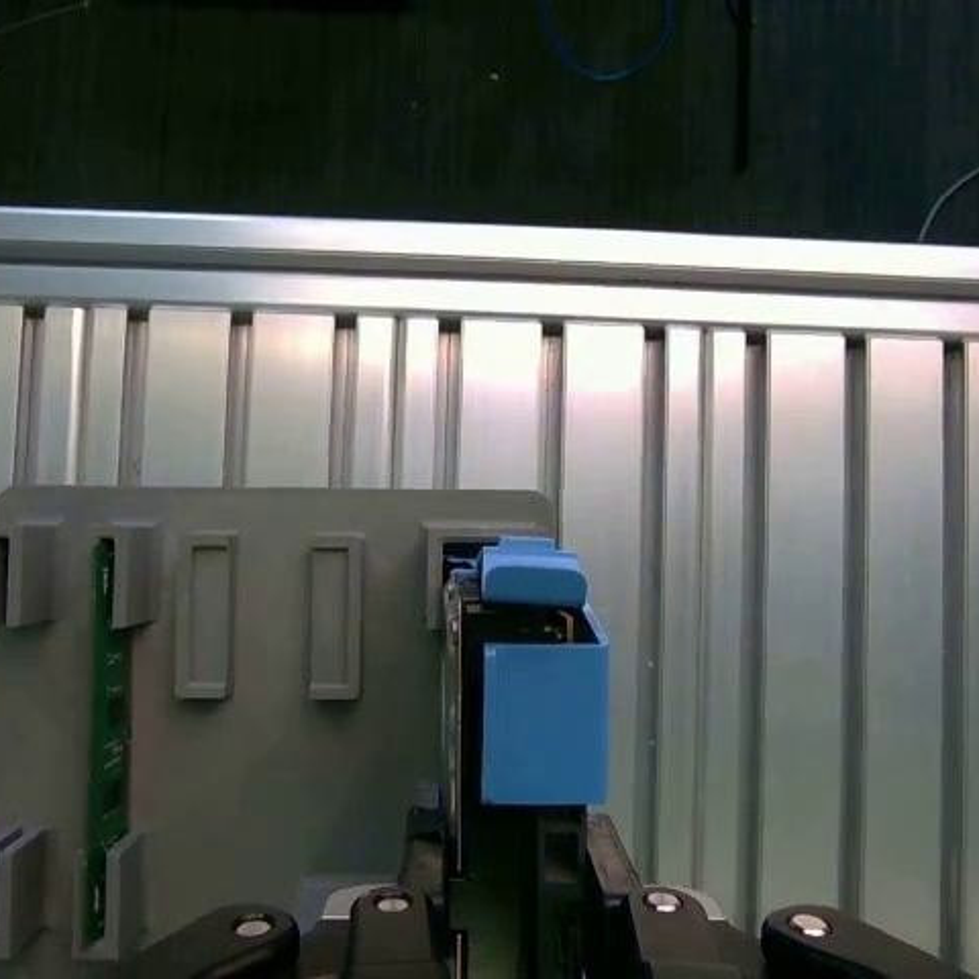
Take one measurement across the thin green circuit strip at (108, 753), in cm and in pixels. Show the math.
Physical size: about 13.2 cm
Endpoints: (103, 935), (114, 544)
Apparent size = sqrt((114 - 103)^2 + (935 - 544)^2) = 391 px
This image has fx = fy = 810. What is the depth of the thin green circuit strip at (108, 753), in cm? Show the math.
Distance from the camera = focal length * physical size / apparent size = 810 * 13.2 / 391 = 27.3 cm
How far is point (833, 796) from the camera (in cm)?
30.7
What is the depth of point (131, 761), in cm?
29.1
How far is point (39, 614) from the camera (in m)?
0.284
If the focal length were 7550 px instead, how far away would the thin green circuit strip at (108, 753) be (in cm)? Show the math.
Distance from the camera = focal length * physical size / apparent size = 7550 * 13.2 / 391 = 254.9 cm
